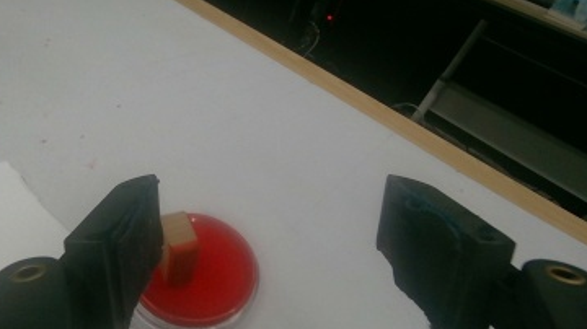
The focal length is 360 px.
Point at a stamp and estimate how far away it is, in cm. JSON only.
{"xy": [183, 245], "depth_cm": 17.6}
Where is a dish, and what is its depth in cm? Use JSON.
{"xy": [227, 282], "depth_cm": 20.6}
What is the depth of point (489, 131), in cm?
141.5
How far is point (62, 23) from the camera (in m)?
0.404
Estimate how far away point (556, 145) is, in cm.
129.9
